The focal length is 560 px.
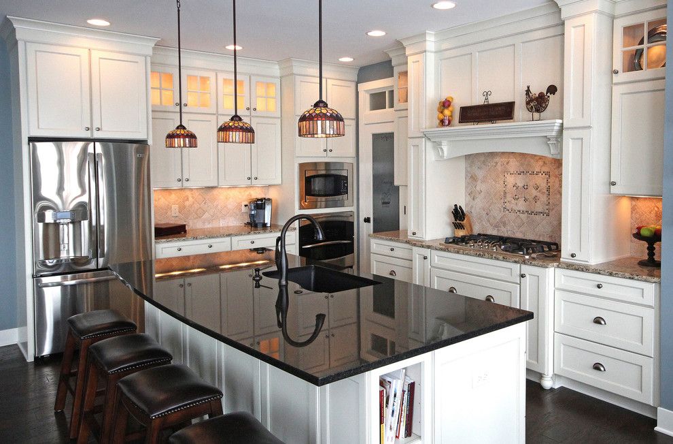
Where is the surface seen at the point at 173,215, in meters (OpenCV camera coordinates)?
(-1.64, -0.06, 5.65)

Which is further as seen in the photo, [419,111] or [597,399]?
[419,111]

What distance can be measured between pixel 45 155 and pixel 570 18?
3.91 m

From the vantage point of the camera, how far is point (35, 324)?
14.5 ft

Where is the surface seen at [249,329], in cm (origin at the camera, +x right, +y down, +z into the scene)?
(-35, 43, 225)

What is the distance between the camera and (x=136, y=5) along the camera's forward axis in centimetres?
385

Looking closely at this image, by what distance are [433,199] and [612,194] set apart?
152 centimetres

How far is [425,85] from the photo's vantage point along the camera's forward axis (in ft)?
15.6

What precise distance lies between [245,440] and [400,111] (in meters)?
4.02

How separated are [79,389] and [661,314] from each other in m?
3.34

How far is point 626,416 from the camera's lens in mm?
3436

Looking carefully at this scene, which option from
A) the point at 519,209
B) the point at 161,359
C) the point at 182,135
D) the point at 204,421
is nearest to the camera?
the point at 204,421

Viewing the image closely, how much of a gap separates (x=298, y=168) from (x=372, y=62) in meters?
1.36

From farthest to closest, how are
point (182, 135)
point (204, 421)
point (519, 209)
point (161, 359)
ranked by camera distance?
point (519, 209), point (182, 135), point (161, 359), point (204, 421)

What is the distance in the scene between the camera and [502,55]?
4.24 m

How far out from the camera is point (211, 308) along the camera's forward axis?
103 inches

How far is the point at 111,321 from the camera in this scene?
10.9 feet

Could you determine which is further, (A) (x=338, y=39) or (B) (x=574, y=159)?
(A) (x=338, y=39)

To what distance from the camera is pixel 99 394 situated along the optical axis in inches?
136

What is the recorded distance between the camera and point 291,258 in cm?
391

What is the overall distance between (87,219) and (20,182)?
62 cm

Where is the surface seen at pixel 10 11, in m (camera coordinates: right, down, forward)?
(-2.31, -1.49, 4.00)

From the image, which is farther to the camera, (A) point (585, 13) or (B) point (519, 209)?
(B) point (519, 209)
